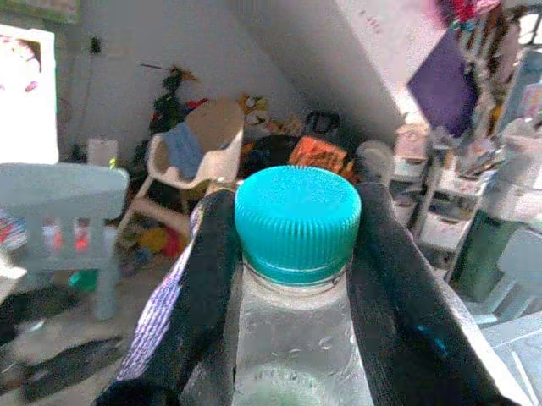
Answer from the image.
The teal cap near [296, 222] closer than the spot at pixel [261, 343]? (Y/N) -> Y
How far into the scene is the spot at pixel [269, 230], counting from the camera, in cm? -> 7.3
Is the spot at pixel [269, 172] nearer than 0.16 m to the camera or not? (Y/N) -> Y
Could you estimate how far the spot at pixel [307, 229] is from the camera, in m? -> 0.072
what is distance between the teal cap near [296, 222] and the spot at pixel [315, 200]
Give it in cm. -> 0.9
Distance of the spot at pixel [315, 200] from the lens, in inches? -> 3.1
